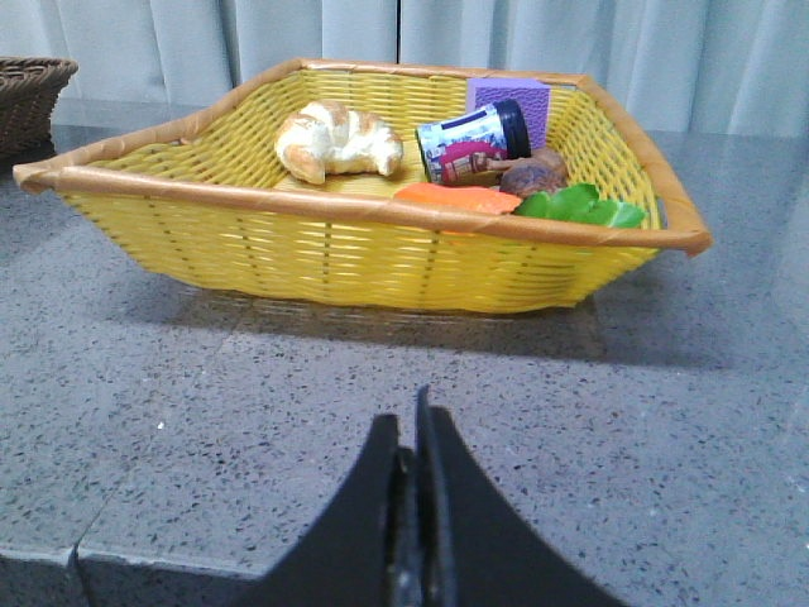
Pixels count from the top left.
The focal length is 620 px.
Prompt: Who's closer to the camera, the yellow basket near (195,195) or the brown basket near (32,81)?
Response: The yellow basket.

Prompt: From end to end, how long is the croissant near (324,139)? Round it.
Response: 4 inches.

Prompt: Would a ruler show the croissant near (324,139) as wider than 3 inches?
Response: No.

